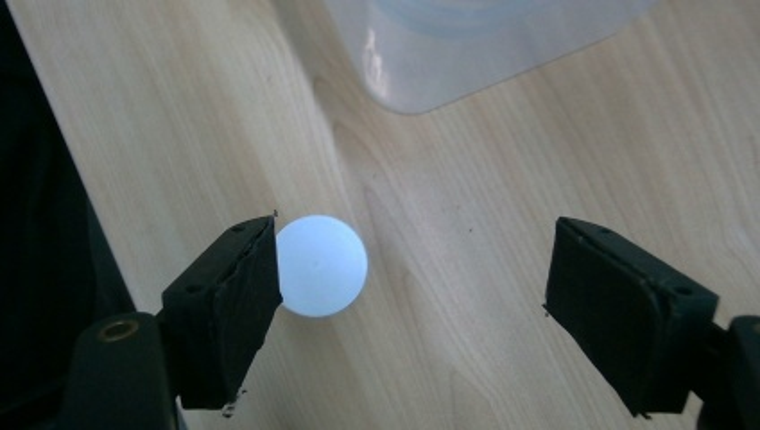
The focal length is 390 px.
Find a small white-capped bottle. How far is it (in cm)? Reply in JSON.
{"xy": [321, 266], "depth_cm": 15.2}
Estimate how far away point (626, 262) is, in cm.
7.3
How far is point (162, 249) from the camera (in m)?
0.200
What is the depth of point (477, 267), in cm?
21.2
